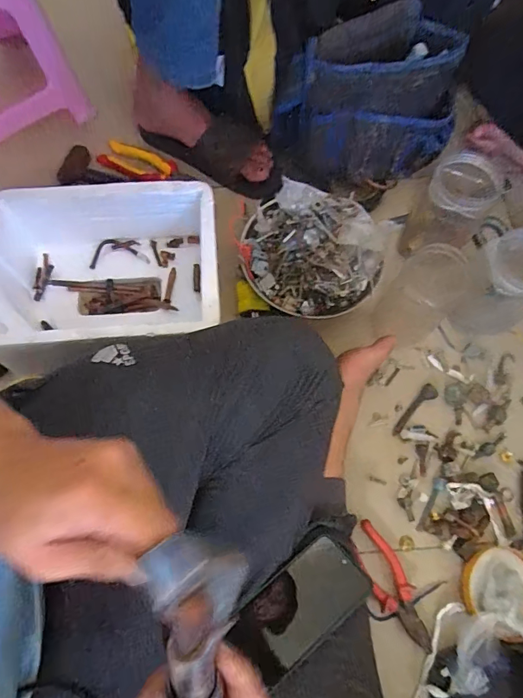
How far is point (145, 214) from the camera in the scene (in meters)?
0.639

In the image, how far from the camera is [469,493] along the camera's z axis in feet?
1.875

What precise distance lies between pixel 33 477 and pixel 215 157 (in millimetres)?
672

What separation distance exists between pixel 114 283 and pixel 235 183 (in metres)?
0.287

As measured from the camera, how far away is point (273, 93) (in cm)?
69.2

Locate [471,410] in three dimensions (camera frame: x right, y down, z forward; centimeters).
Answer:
(30.0, 8.8, 62.4)

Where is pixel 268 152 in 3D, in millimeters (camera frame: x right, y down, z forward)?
(12, -331, 743)

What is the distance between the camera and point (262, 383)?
0.436m

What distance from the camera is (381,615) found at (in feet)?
1.731

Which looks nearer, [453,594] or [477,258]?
[453,594]

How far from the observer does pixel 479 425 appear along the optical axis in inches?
24.25

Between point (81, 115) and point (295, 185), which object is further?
point (81, 115)

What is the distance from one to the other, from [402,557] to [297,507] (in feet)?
0.638

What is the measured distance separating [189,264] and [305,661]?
0.530 metres

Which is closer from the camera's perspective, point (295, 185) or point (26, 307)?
point (295, 185)

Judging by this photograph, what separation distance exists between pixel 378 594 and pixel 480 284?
0.423 metres

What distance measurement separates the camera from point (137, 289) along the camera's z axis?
2.201 feet

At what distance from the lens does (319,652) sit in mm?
410

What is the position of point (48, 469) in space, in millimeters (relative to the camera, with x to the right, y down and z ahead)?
(-116, 65, 229)

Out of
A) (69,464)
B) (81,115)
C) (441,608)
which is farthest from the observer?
(81,115)

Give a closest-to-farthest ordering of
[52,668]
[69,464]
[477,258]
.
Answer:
[69,464] < [52,668] < [477,258]

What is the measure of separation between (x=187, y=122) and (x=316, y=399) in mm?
541

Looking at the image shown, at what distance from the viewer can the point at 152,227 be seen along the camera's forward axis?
0.662 meters
